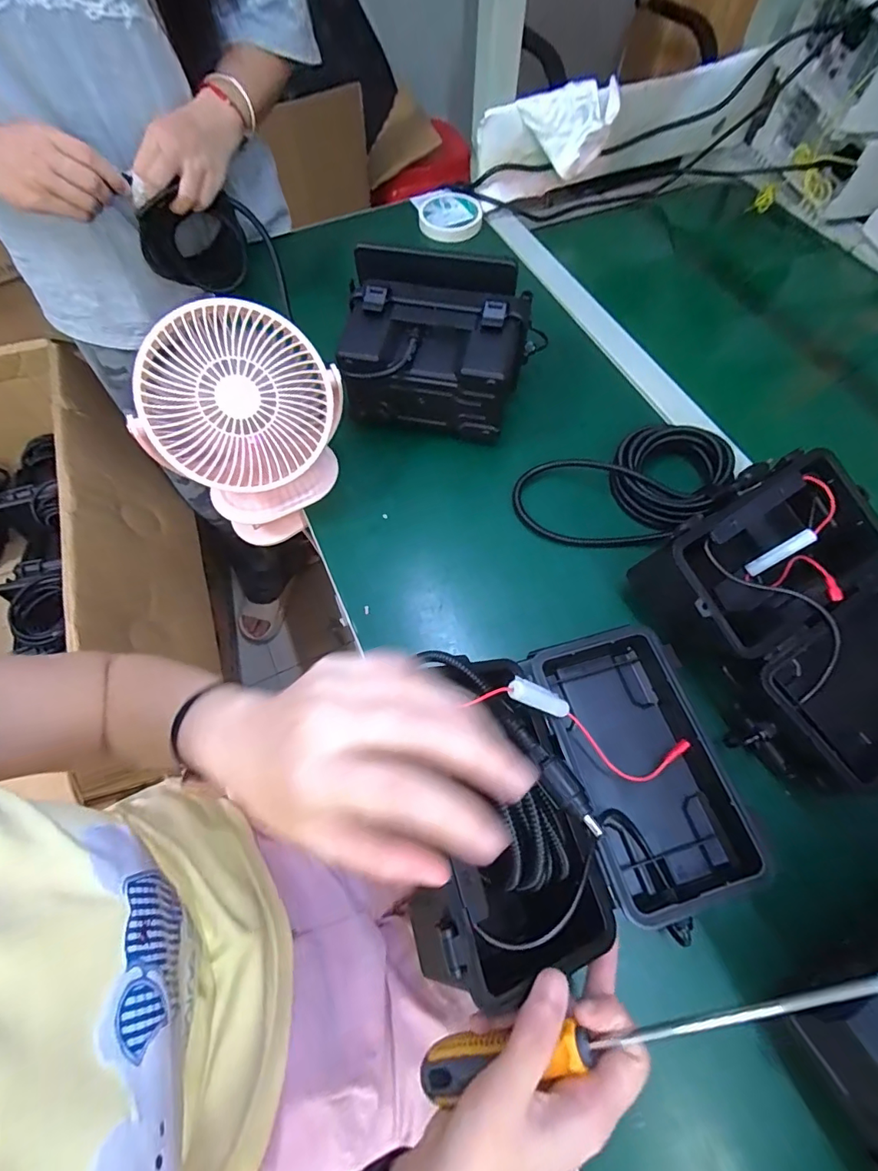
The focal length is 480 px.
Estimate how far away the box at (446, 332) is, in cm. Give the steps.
Edge pixels: (343, 327), (527, 356)
Physical size ~ 19.1 cm
Size in pixels = sqrt((527 - 343)**2 + (356 - 327)**2) = 186 px
Depth = focal length * physical size / size in pixels = 480 * 19.1 / 186 = 49.3 cm
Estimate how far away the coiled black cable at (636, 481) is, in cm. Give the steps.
Edge pixels: (521, 524), (733, 451)
Physical size ~ 22.1 cm
Size in pixels = sqrt((733 - 521)**2 + (524 - 451)**2) = 224 px
Depth = focal length * physical size / size in pixels = 480 * 22.1 / 224 = 47.4 cm
